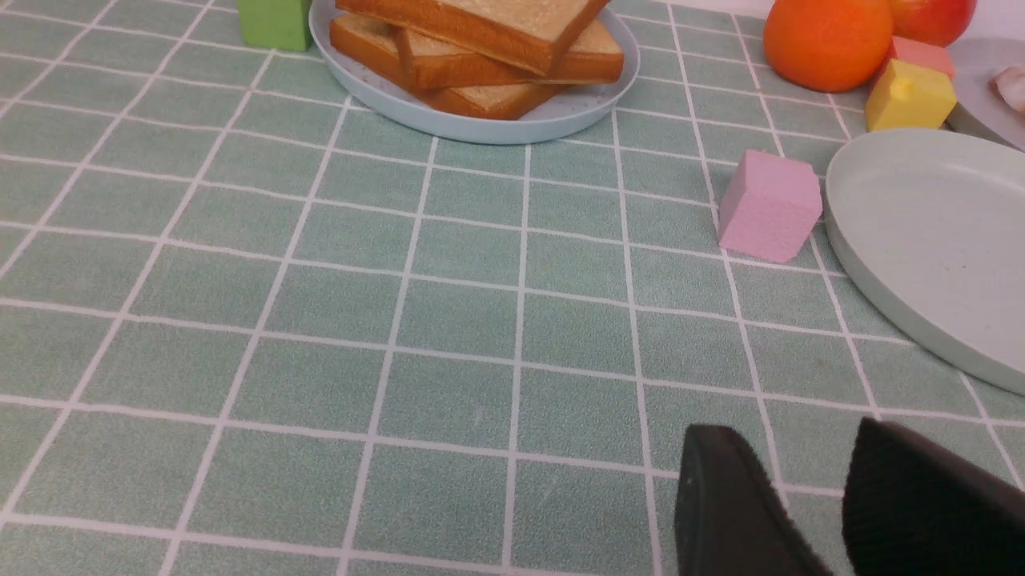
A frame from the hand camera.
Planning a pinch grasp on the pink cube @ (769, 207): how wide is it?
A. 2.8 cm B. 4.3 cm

B. 4.3 cm

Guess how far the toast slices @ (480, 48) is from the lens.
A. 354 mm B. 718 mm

A. 354 mm

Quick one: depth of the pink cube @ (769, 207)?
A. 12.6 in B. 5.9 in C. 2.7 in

A. 12.6 in

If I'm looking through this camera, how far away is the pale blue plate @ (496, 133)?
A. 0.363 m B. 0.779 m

A. 0.363 m

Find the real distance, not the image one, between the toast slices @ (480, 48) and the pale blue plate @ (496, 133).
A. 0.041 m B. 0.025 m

A. 0.041 m

